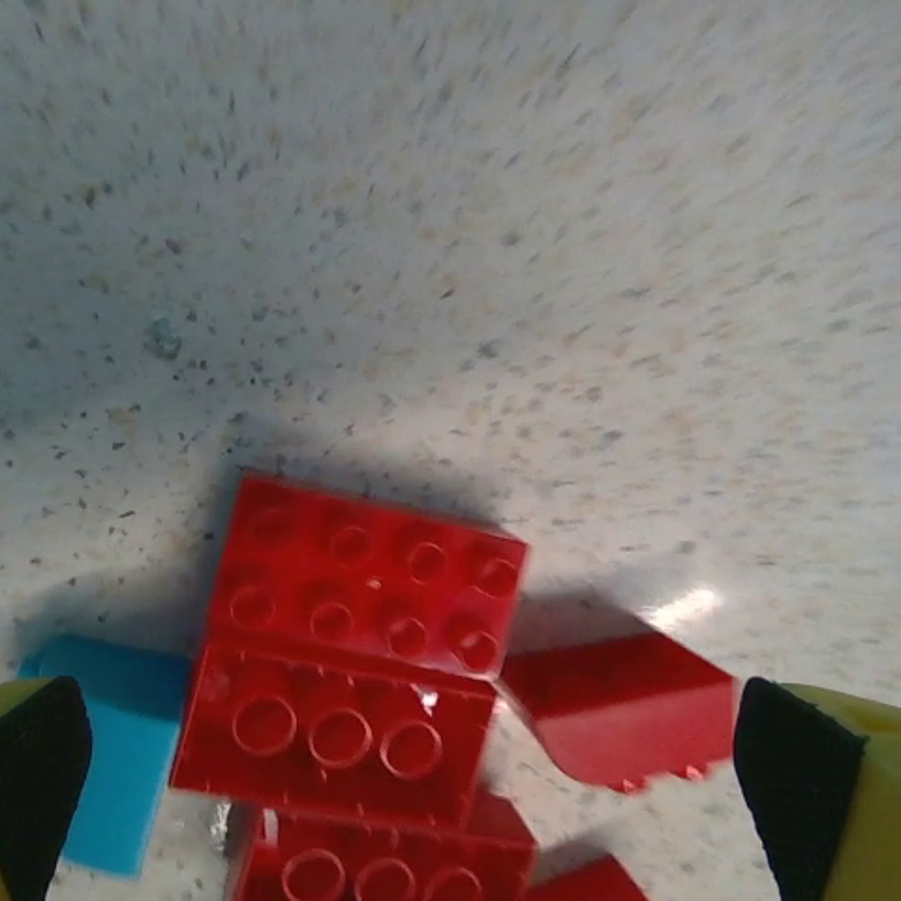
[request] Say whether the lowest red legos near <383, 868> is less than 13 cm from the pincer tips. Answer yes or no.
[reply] yes
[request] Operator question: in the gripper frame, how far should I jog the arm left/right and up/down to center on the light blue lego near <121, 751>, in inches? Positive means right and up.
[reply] [-2.1, -1.5]
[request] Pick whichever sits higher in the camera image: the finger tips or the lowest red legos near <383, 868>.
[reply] the finger tips
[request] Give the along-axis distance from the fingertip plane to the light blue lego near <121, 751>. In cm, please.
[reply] 2.6
